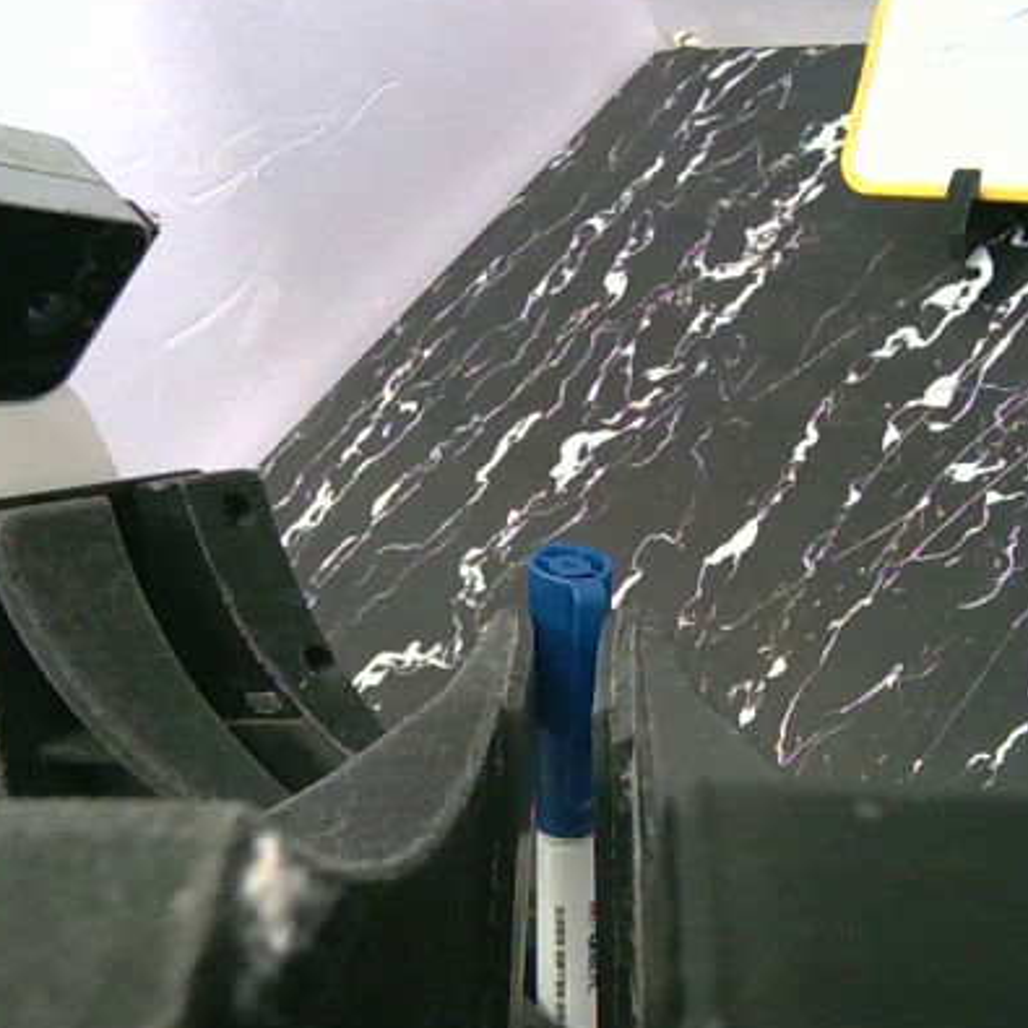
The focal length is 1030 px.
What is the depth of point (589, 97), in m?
0.796
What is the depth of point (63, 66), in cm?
58.3
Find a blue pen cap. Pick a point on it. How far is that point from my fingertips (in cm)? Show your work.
Where the fingertips would meet: pixel (578, 630), depth: about 14.9 cm
Blue pen cap: pixel (571, 581), depth: about 14.1 cm
Forward = object depth - fingertip depth = 14.1 - 14.9 = -0.8 cm
Right of the fingertips: about -0.1 cm
Down from the fingertips: about -0.8 cm
Straight-line distance = sqrt(forward^2 + right^2 + down^2) = sqrt((-0.8)^2 + (-0.1)^2 + (-0.8)^2) = 1.1 cm
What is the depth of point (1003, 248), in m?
0.478
